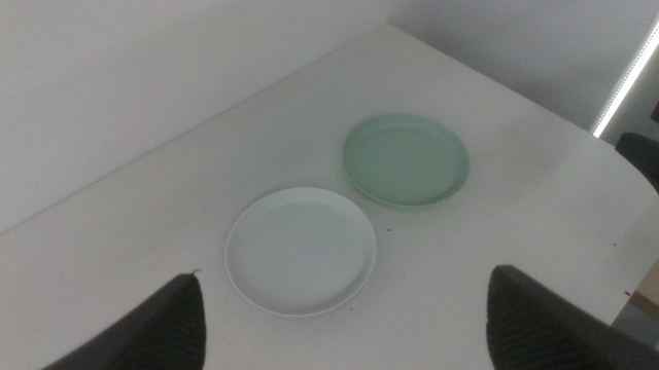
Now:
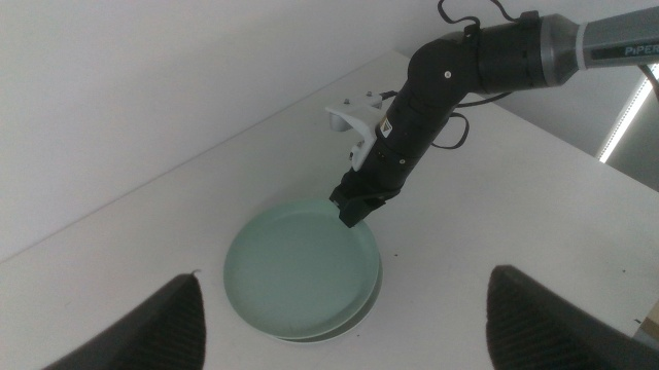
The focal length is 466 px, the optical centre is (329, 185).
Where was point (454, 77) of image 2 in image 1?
moved
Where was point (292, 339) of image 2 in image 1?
[290, 315]
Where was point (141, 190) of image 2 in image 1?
[137, 170]
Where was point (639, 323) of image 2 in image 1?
[629, 295]
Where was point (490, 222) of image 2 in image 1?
[484, 198]
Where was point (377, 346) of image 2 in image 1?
[373, 320]
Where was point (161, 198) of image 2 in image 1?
[157, 178]
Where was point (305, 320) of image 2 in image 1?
[302, 296]
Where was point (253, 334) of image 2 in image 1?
[252, 310]
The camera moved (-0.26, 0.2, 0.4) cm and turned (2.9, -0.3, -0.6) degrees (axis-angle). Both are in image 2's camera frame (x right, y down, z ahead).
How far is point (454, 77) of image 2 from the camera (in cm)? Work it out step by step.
Match in image 1: it moved, so can't triangulate
Depth ≈ 39.7 cm
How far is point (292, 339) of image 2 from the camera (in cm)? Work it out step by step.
Match in image 1: (290, 315)
Lens distortion: small
Without the rotation = (290, 315) rotated by (-2.9, 0.3, 0.6) degrees = (290, 340)
Disparity in x = 290 - 292 = -2 px, too small to triangulate
Depth ≈ 53.8 cm
